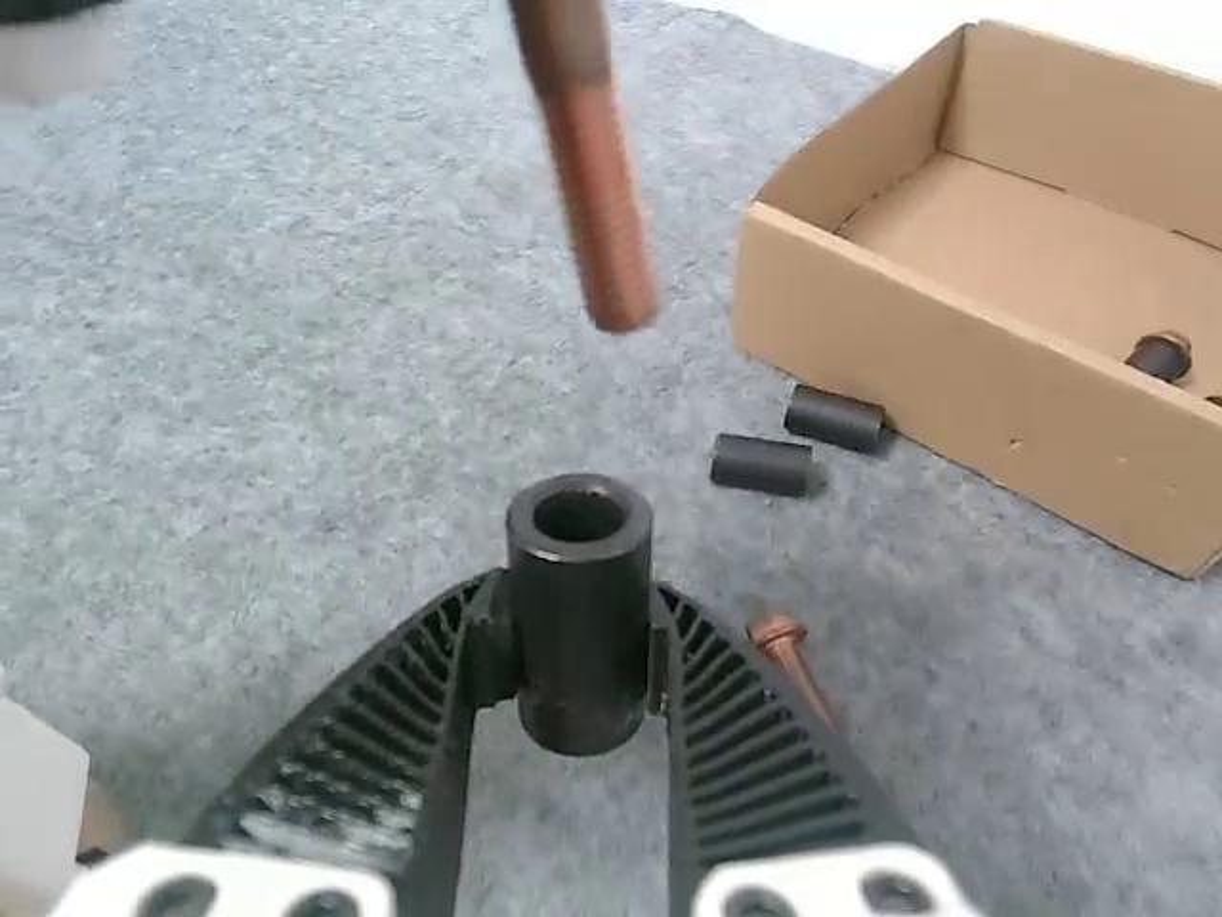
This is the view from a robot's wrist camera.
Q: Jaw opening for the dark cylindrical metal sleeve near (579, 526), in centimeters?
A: 1.9
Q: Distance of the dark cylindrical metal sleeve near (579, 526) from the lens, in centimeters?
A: 12.4
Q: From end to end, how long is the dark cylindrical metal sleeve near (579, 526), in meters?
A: 0.041
